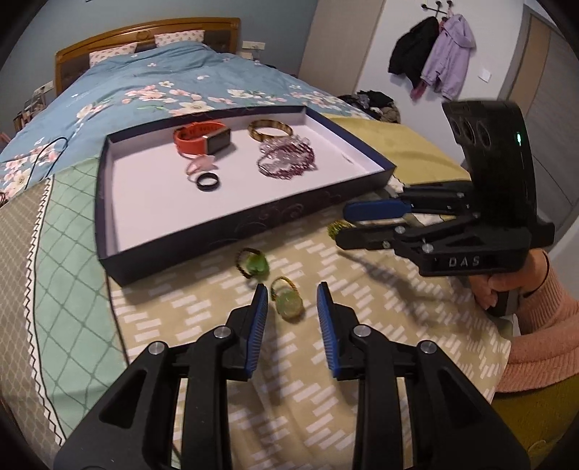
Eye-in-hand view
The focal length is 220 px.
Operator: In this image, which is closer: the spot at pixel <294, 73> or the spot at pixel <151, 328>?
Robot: spot at pixel <151, 328>
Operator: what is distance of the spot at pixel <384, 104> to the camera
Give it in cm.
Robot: 141.7
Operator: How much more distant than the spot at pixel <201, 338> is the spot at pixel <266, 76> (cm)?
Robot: 87.7
